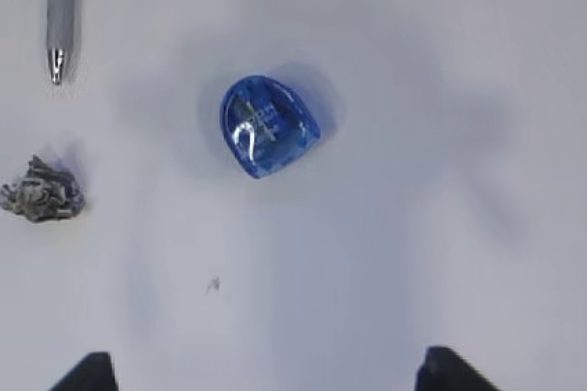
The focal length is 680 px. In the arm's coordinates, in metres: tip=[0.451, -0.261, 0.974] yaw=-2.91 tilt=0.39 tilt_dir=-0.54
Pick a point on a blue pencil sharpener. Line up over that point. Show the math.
Blue pencil sharpener: at (270, 127)
Where the gripper would land: (370, 222)
Offset right in the picture ~ -0.042 m
Offset up in the picture ~ 0.041 m
Picture right, in the arm's axes = (cos(yaw), sin(yaw)) = (cos(-2.91), sin(-2.91)) = (-0.973, -0.230)
Picture up, in the arm's axes = (-sin(yaw), cos(yaw)) = (0.230, -0.973)
Move = offset right * picture right + offset up * picture up = -0.042 * (-0.973, -0.230) + 0.041 * (0.230, -0.973) = (0.050, -0.030) m
New position = tip + move = (0.451, -0.261) + (0.050, -0.030) = (0.501, -0.291) m
Length of the move = sqrt(0.050**2 + (-0.030)**2) = 0.058 m
Lined up before the move (within 0.02 m)? 0.058 >= 0.02, so no
